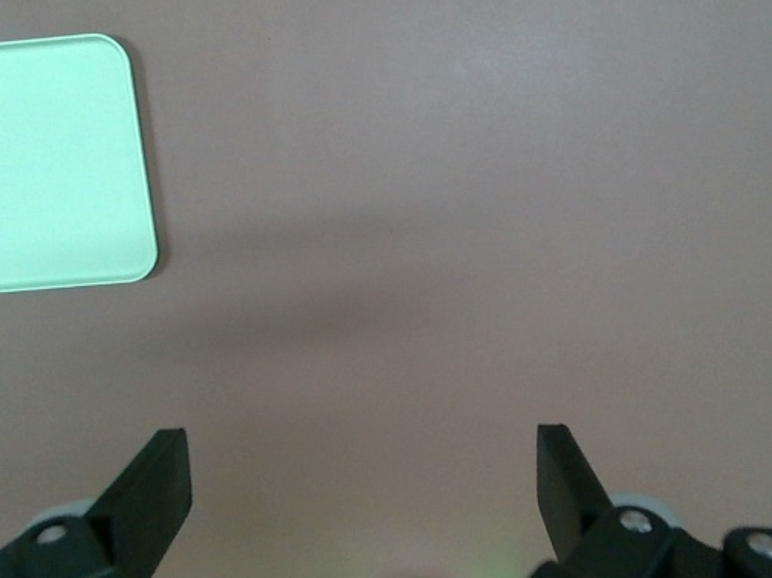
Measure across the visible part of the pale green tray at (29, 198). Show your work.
Real size ~ 26.8 cm
Edges: (15, 41), (34, 288)
Size in the image = sqrt((34 - 15)**2 + (288 - 41)**2) = 248 px
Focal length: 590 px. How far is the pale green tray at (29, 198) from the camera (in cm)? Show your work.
Depth = focal length * real size / size in the image = 590 * 26.8 / 248 = 63.8 cm
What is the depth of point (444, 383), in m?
0.67
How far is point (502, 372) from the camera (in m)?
0.67
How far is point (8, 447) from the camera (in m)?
0.69
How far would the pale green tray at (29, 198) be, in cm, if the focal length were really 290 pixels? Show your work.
Depth = focal length * real size / size in the image = 290 * 26.8 / 248 = 31.3 cm
